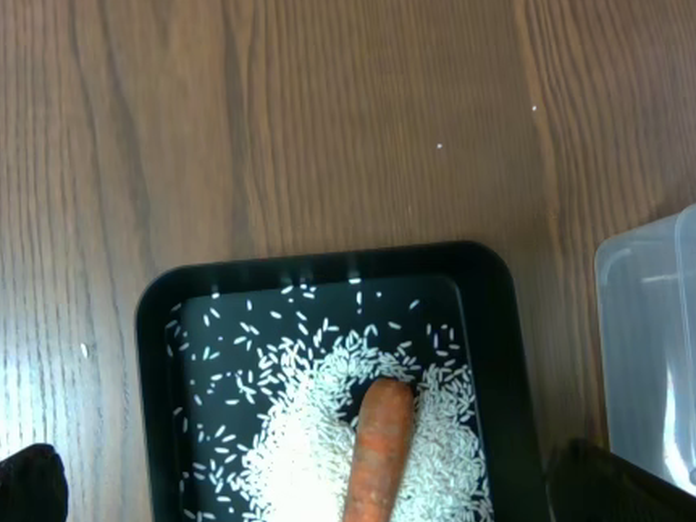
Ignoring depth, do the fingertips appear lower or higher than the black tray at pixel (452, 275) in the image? lower
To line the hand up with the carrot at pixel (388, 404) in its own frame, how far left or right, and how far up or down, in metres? 0.043 right / 0.098 down
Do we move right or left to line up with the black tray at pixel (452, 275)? right
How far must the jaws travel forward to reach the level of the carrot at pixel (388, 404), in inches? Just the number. 5.5
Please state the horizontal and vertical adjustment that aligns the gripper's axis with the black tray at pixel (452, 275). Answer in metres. 0.085 right / 0.055 down
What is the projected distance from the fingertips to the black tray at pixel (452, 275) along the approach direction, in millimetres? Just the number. 201
